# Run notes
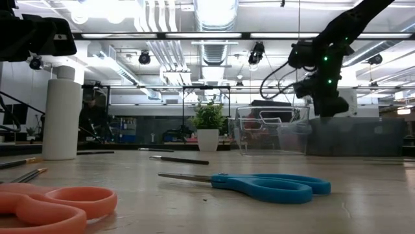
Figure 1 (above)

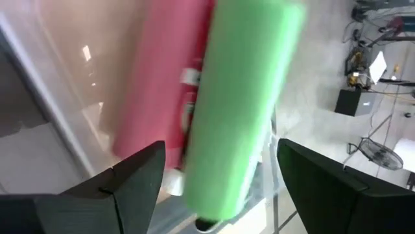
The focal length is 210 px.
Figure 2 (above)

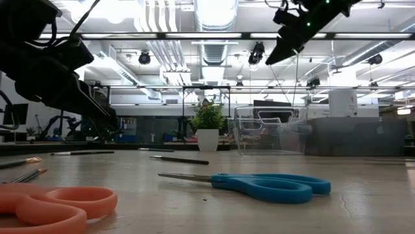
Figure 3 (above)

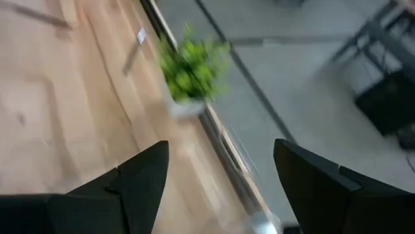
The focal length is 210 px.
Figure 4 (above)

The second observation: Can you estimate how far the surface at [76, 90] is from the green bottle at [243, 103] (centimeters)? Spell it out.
eleven centimetres
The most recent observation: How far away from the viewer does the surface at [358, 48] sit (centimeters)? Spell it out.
two hundred thirty-six centimetres
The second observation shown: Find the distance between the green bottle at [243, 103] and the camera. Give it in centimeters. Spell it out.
twelve centimetres
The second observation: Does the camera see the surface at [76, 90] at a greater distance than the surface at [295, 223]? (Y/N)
N
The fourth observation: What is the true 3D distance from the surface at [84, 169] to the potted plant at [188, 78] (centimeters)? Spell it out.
twenty centimetres
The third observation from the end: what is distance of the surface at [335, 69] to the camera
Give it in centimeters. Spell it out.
two hundred twenty-four centimetres
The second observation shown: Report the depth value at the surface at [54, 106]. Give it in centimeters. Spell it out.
fourteen centimetres
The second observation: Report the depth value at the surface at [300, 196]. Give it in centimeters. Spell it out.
nine centimetres
